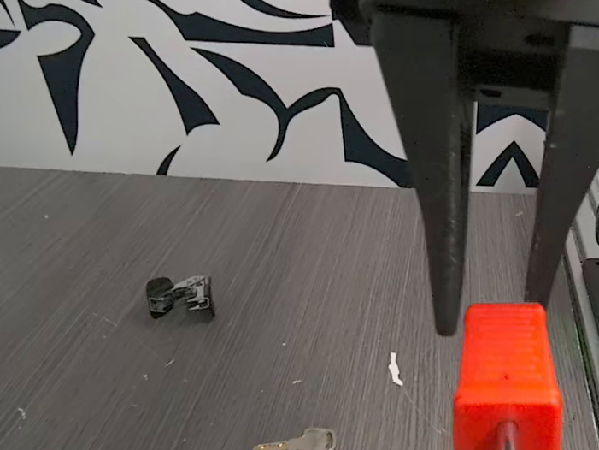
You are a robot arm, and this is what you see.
distance from point (x=85, y=138) to point (x=85, y=233) in centimeters? Roughly is fine. Return JSON.
Answer: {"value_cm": 21}
Which one is farther, camera-wise: point (x=33, y=0) or point (x=220, y=218)? Return JSON.
Answer: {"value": "point (x=33, y=0)"}
I'm trying to figure out if point (x=85, y=138) or point (x=243, y=187) is closer to the camera. Which? Return JSON.
Answer: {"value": "point (x=243, y=187)"}
